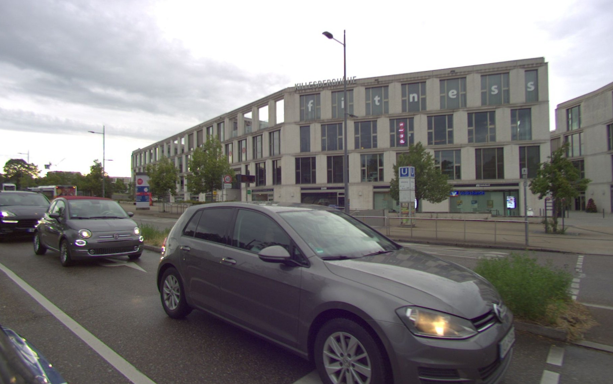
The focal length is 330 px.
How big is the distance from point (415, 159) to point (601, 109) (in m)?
35.8

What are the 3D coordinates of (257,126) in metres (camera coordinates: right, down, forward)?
(-7.26, -9.31, 48.72)

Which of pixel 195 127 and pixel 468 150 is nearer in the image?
pixel 468 150

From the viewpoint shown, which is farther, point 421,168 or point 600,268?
point 421,168

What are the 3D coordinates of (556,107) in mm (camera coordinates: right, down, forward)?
(39601, -12985, 53864)

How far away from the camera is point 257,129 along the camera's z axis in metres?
48.7

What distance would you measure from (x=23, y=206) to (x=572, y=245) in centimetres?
2130

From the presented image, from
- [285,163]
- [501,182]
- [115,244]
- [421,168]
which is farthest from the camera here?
[285,163]

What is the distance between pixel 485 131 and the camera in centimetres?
4590

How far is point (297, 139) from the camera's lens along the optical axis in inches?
1696

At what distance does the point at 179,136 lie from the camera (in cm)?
7012

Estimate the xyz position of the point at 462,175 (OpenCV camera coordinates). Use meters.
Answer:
(17.37, -1.83, 37.58)

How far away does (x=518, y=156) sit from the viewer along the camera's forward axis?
36.1 metres

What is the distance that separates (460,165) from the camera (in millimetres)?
37859

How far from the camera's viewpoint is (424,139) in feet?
127

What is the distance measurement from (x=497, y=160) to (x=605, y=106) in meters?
21.6

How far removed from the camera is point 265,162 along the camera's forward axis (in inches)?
1849

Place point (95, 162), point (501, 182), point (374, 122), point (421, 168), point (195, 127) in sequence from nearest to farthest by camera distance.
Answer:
point (421, 168)
point (501, 182)
point (374, 122)
point (95, 162)
point (195, 127)

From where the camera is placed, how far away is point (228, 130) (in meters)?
55.0

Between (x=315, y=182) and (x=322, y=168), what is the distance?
1982 millimetres

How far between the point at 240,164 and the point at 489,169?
1321 inches

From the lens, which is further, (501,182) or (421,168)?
(501,182)

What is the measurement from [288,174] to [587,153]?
139 feet
